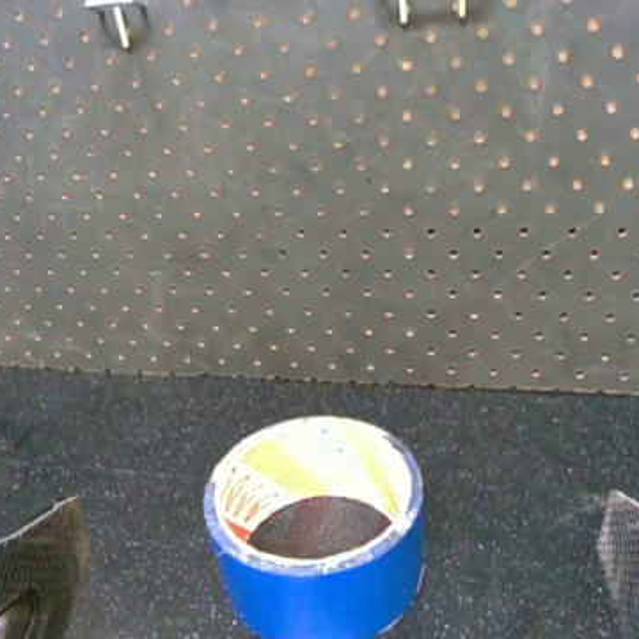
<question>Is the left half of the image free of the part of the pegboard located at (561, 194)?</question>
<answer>yes</answer>
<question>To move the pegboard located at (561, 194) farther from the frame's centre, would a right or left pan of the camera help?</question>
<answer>left</answer>
